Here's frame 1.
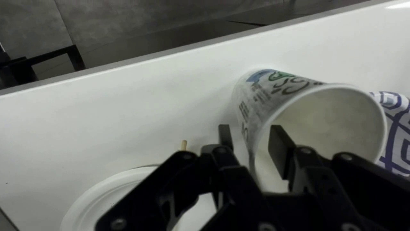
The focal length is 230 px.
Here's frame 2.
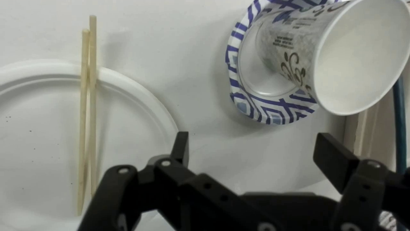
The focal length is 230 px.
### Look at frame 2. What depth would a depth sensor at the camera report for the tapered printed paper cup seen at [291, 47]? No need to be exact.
8 inches

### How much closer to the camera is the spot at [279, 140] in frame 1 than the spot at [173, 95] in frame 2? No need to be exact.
5 inches

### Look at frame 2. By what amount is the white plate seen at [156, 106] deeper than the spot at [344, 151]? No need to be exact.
5 inches

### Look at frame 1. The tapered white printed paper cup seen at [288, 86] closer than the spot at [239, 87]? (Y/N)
Y

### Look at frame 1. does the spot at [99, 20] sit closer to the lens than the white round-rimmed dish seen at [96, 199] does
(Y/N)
N

